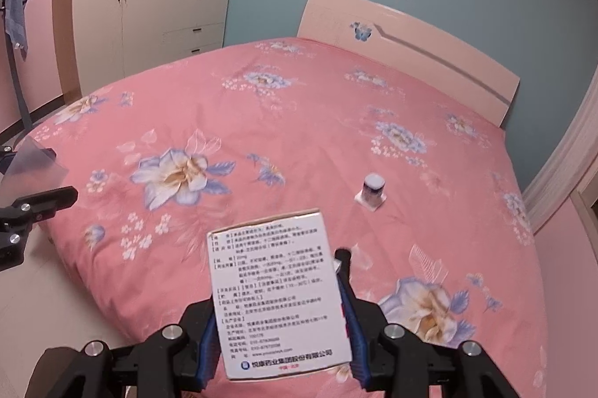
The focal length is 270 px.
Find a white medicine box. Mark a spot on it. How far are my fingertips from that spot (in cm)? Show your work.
Where the fingertips would meet: at (284, 290), depth ≈ 12.9 cm
White medicine box: at (273, 296), depth ≈ 8.7 cm
Forward = object depth − fingertip depth = 8.7 − 12.9 = -4.2 cm
Right of the fingertips ≈ -0.4 cm
Down from the fingertips ≈ -1.0 cm
Total distance = √(forward² + right² + down²) = √((-4.2)² + (-0.4)² + (-1.0)²) = 4.3 cm
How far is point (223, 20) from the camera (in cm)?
219.9
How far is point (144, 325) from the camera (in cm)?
37.8
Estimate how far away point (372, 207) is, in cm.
62.5
